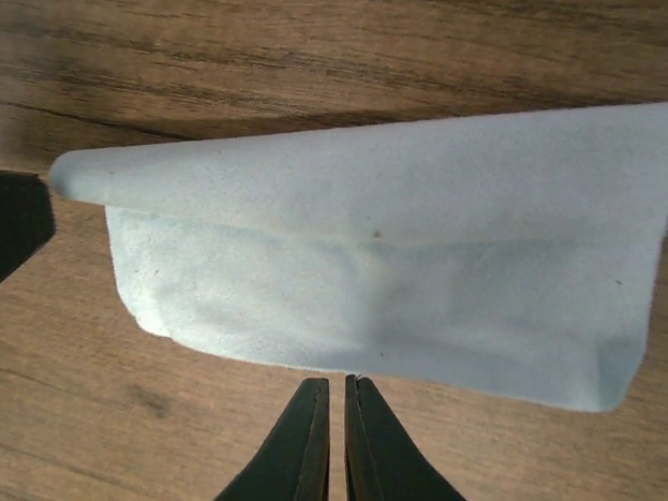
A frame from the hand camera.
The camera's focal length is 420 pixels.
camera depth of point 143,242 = 11.8 cm
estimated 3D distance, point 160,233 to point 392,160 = 6.8 cm
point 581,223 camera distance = 8.8 cm
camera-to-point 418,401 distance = 11.8 cm
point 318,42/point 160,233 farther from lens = Point 160,233
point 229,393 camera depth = 13.2 cm
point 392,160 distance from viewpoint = 8.6 cm
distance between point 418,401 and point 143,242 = 9.0 cm
